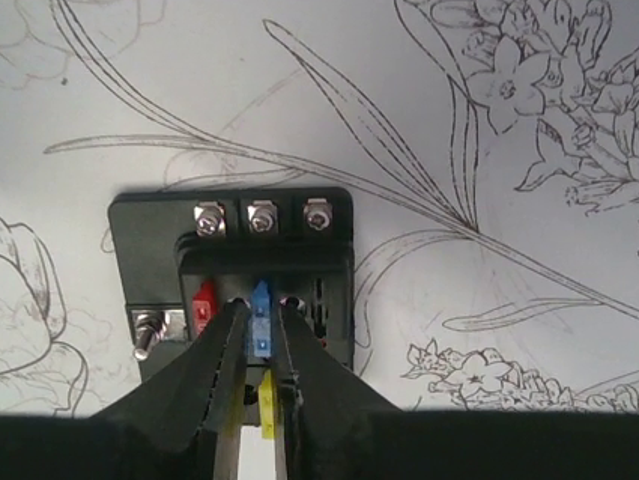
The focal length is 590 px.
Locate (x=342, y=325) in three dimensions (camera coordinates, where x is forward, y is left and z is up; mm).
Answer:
(165, -6, -24)

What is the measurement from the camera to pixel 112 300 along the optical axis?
186mm

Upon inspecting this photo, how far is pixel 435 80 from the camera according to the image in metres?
0.156

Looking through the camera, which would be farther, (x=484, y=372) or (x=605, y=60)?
(x=484, y=372)

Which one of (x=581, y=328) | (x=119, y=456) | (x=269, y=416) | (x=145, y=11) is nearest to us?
(x=119, y=456)

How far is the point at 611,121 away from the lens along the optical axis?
0.529 feet

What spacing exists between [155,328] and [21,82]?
0.265 ft

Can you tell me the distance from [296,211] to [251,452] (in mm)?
100

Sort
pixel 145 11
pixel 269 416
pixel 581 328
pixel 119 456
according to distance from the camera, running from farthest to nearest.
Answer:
1. pixel 581 328
2. pixel 269 416
3. pixel 145 11
4. pixel 119 456

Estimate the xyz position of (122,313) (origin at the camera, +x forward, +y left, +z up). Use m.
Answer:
(0.188, 0.064, -0.024)

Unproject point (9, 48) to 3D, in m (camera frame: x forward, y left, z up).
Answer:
(0.150, 0.083, 0.051)

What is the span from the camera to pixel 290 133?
16.2 centimetres

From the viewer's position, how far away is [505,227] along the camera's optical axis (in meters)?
0.175

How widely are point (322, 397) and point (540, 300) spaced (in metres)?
0.120

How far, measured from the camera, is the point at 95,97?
156 mm

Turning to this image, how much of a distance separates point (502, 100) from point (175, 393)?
11.6 cm

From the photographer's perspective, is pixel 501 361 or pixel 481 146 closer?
pixel 481 146

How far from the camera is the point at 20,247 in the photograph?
0.177m

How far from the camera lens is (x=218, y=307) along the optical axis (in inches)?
6.29

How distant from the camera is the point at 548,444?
35 mm

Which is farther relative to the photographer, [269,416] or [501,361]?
[501,361]

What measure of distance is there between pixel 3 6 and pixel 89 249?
0.071 meters
